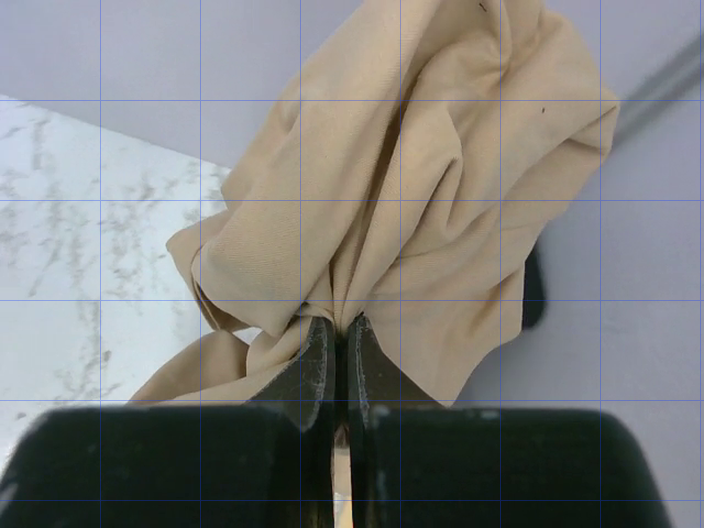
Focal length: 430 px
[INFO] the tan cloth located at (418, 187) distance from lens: 4.5 inches
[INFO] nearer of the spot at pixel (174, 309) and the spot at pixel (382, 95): the spot at pixel (382, 95)
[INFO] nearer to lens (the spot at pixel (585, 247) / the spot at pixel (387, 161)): the spot at pixel (387, 161)
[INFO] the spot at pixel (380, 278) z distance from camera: 5.3 inches
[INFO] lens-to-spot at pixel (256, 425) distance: 1.3 inches
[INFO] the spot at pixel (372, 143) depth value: 4.6 inches
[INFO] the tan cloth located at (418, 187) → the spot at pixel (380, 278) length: 1.3 inches
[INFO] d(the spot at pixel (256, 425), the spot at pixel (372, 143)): 3.7 inches
